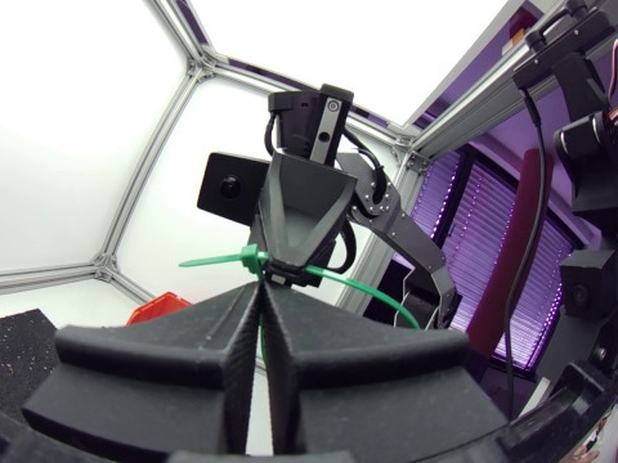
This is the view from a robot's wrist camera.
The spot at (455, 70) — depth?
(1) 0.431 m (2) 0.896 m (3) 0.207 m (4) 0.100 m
1
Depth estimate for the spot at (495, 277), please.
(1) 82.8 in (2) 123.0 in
1
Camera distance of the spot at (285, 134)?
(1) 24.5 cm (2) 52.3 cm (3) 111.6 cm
1
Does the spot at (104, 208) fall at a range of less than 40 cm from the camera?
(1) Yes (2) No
2
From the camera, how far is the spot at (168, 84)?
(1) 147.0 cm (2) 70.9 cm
2
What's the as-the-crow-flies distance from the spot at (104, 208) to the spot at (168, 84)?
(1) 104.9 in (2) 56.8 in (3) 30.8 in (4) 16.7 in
4
